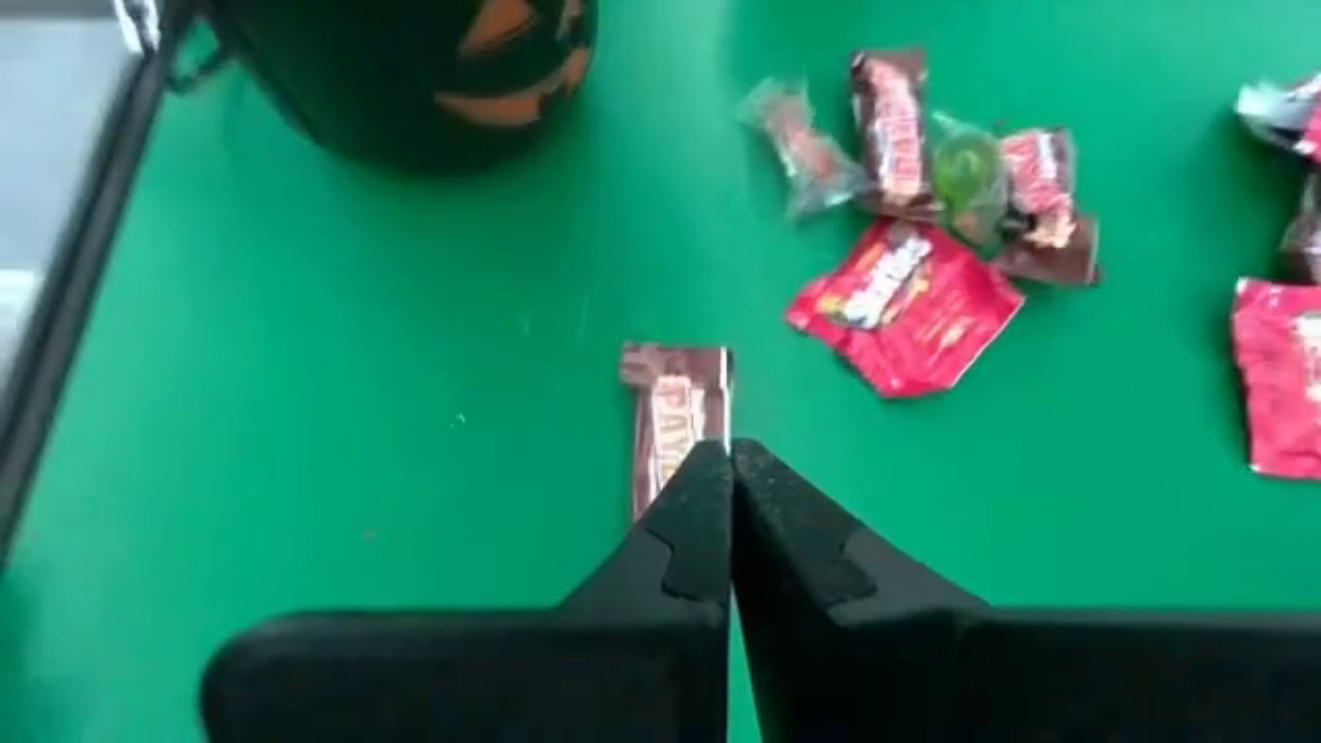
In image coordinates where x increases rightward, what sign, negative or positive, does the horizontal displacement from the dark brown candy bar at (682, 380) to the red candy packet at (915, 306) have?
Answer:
positive
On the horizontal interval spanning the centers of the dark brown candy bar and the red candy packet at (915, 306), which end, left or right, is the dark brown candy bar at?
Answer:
left
